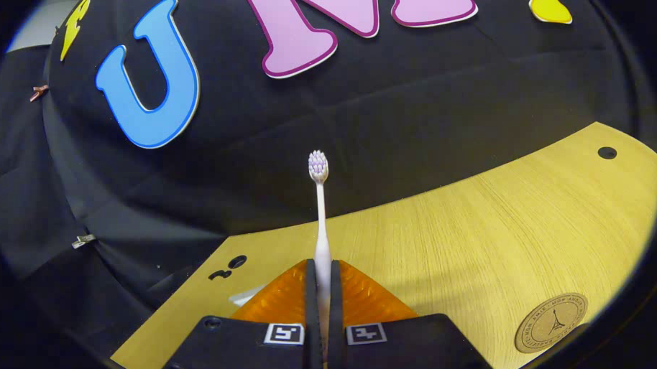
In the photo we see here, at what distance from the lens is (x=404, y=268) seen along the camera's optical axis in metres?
0.292

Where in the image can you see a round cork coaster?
[551,323]

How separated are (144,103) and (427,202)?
0.591 metres

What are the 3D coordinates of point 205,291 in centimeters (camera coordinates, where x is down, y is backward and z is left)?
(23.9, -35.2, 22.7)

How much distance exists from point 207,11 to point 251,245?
1.778ft

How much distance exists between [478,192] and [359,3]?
399mm

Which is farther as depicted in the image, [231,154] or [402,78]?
[231,154]

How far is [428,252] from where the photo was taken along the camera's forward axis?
0.974 ft

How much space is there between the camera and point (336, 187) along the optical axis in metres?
0.439

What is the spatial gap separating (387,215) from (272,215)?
0.244m

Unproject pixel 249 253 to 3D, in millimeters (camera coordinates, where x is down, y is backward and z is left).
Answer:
(173, -464, 168)

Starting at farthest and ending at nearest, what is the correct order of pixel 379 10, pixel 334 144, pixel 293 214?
pixel 293 214 → pixel 334 144 → pixel 379 10

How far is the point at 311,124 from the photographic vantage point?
1.150ft

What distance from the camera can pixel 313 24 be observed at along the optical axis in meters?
0.248

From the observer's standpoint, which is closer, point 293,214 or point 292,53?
point 292,53

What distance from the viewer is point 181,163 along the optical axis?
40.6 cm

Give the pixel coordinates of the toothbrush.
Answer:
[320,220]

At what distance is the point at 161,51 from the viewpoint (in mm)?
258

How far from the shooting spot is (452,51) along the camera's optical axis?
0.256 m
